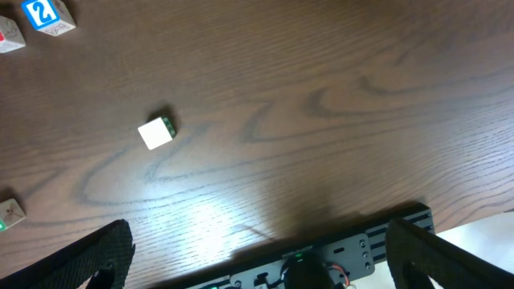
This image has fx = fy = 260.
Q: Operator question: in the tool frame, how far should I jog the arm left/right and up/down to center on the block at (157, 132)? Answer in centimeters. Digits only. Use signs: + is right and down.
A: (-12, 4)
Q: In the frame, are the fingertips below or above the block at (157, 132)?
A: below
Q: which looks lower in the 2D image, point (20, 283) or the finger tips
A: point (20, 283)
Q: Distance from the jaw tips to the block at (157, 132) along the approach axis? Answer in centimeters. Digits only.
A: 21
